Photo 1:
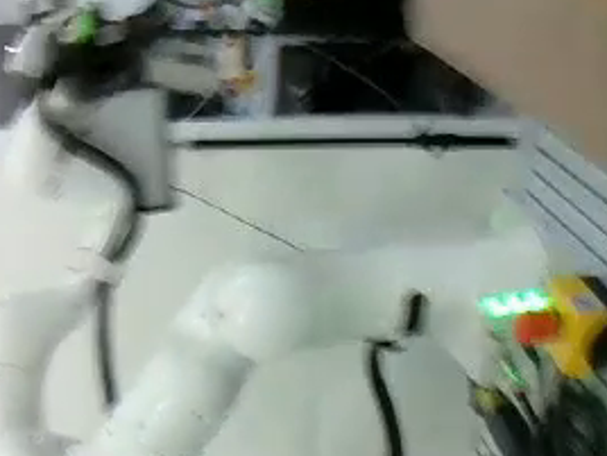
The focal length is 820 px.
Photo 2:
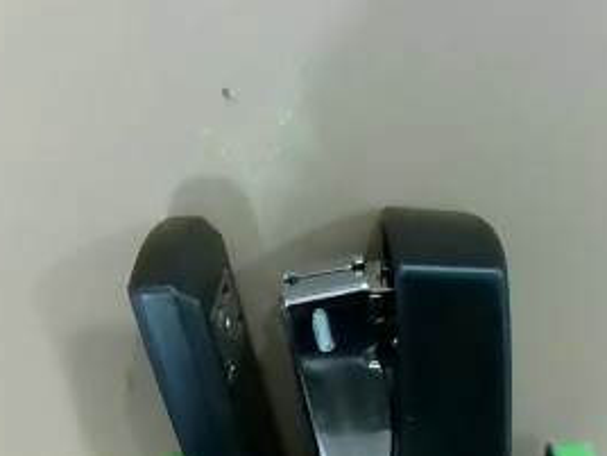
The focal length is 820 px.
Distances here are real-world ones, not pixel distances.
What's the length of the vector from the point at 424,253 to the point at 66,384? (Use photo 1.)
About 74.0 cm.
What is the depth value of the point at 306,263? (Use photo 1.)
About 87.0 cm.
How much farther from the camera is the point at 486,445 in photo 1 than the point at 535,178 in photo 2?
97.5 cm.
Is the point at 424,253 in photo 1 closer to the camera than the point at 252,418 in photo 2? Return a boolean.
False
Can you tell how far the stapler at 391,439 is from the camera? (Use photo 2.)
About 13.0 cm.
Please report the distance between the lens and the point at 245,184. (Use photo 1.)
About 116.9 cm.
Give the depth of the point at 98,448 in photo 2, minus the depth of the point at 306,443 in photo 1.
-126.3 cm.
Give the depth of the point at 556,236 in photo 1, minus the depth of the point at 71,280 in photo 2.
75.6 cm.
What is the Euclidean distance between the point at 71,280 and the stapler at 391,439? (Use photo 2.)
About 6.6 cm.
